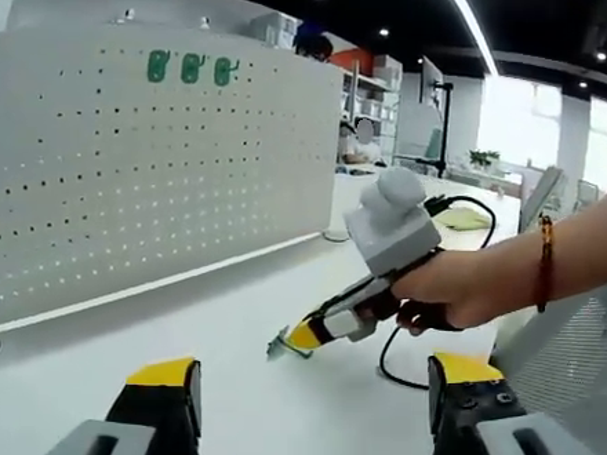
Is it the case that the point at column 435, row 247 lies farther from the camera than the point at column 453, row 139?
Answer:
No
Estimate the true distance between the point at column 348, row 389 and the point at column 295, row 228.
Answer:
Straight-line distance, the point at column 348, row 389 to the point at column 295, row 228: 0.38 meters.
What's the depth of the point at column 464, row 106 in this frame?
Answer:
The point at column 464, row 106 is at a depth of 4.69 meters.
